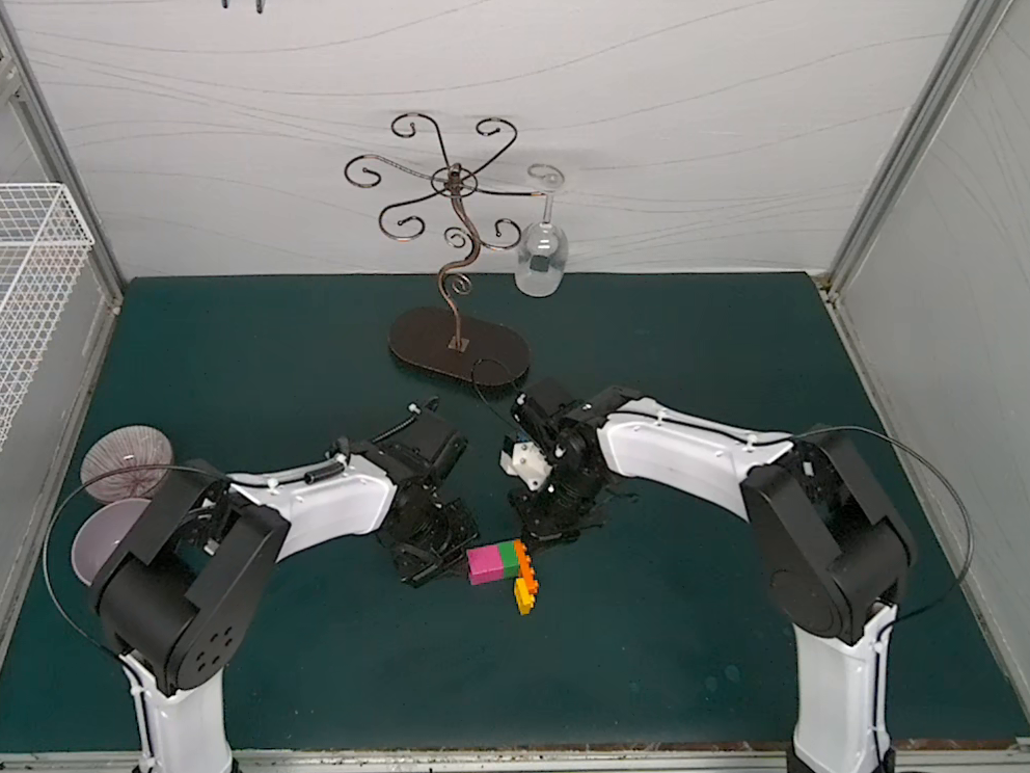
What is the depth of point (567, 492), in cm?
81.4
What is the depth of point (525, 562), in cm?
90.9
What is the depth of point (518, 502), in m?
0.852
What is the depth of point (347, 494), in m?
0.618
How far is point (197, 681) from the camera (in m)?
0.493
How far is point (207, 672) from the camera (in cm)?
49.7
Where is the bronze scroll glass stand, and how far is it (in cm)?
(441, 342), 112.9 cm
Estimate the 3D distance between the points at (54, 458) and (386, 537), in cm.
57.6
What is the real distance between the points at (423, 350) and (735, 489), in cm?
65.3
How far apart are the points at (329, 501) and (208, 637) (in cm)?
14.1
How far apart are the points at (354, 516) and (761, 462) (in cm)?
32.2
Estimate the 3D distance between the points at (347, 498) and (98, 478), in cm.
19.3
